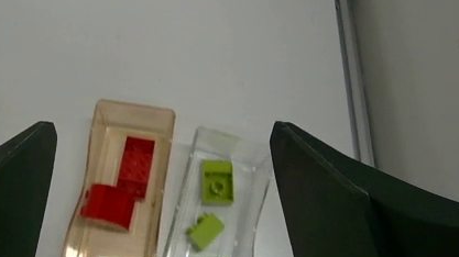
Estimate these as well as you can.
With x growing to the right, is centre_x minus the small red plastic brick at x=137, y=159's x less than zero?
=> no
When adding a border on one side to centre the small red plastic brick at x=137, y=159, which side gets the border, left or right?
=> left
